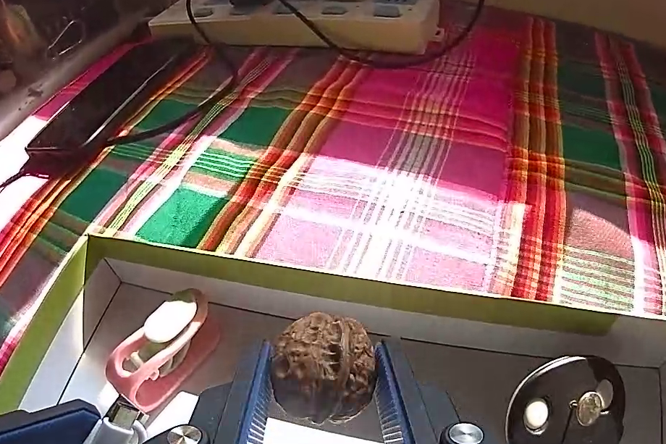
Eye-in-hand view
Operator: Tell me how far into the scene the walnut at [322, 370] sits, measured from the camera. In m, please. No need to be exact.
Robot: It's about 0.10 m away.
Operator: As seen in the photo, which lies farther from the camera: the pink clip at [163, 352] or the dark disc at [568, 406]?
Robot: The more distant is the pink clip.
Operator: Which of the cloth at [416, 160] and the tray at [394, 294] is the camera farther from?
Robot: The cloth lies farther out.
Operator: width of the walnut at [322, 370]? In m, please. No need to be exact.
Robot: Something like 0.03 m.
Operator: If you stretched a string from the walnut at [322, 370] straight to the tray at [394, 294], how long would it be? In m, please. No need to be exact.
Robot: roughly 0.05 m
